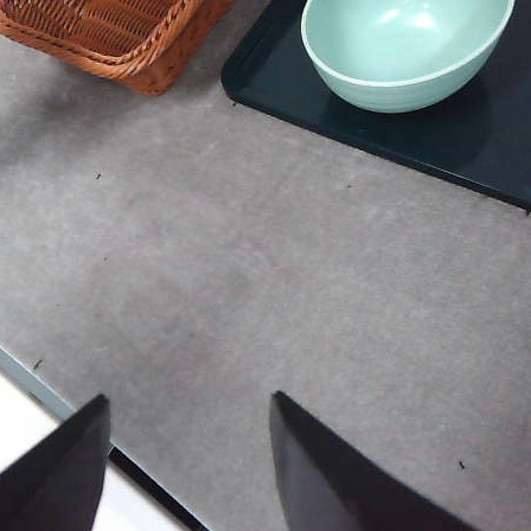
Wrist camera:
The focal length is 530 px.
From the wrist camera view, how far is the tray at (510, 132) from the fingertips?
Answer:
Approx. 307 mm.
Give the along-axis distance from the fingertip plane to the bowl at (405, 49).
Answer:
Approx. 300 mm.
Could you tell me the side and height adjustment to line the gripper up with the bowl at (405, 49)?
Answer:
Right: 150 mm; up: 88 mm.
